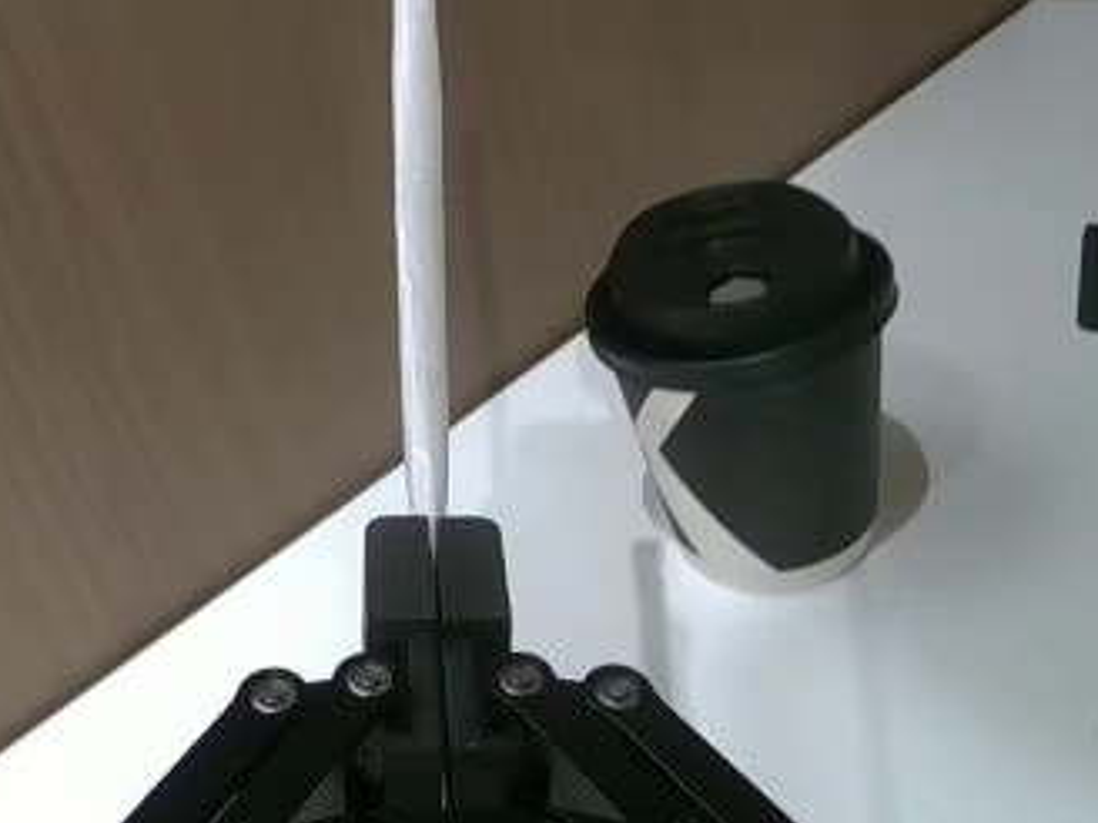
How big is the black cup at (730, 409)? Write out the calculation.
Physical span ~ 12.0 cm
Opposite edges: (715, 573), (752, 187)
Span in the image = sqrt((752 - 715)**2 + (573 - 187)**2) = 388 px
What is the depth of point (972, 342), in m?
0.494
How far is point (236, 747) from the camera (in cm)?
14.5
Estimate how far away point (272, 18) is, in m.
0.456
